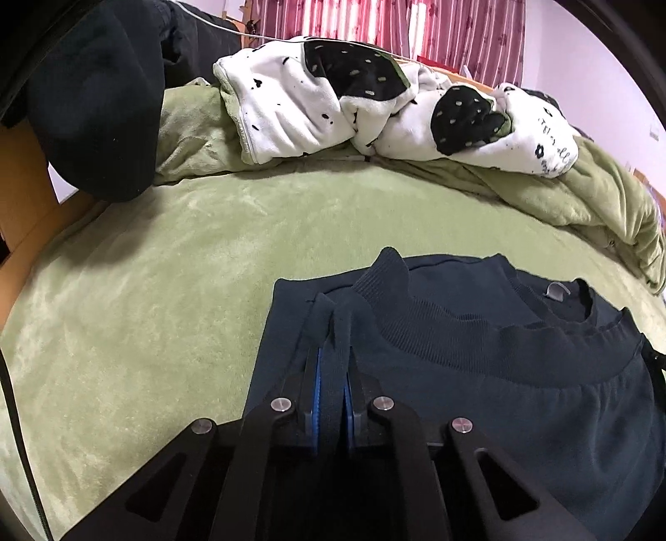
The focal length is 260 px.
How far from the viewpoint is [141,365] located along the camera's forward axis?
13.1 centimetres

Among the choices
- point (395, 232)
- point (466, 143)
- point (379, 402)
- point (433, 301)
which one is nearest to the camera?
point (379, 402)

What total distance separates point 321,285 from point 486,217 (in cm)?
31.1

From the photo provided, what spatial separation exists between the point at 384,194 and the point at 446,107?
7.87 inches

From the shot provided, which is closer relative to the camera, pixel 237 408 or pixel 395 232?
pixel 237 408

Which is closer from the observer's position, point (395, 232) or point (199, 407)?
point (199, 407)

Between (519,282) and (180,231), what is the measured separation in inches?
13.69

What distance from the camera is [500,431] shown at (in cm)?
10.1

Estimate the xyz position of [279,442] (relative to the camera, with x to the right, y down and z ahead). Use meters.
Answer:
(-0.014, 0.043, 0.063)

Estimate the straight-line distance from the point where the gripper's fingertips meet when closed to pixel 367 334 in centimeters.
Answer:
2.4

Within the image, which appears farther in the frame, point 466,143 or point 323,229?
point 466,143

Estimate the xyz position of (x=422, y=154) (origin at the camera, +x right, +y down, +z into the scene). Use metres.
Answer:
(0.154, -0.221, 0.359)

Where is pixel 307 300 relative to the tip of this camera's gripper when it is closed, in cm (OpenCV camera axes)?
(-1.2, -2.9, 1.6)

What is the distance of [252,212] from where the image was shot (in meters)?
0.269

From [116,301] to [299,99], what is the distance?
13.19 inches

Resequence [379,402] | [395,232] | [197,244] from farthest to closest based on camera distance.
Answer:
[395,232] → [197,244] → [379,402]

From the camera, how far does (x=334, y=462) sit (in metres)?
0.085

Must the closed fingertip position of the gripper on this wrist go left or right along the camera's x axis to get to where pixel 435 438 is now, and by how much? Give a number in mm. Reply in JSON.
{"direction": "right", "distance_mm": 32}

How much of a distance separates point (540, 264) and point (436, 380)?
27.0 centimetres

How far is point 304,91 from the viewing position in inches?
10.95

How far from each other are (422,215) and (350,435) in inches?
11.21

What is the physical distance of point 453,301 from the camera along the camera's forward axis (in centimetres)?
17.5

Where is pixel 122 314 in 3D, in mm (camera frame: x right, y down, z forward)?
(-165, 20, 155)

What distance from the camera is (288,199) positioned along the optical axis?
0.960 feet

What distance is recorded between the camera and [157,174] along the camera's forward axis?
0.320 metres

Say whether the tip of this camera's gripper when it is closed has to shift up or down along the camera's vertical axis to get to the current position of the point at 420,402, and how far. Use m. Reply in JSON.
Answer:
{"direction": "down", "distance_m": 0.022}

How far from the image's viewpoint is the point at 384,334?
0.456ft
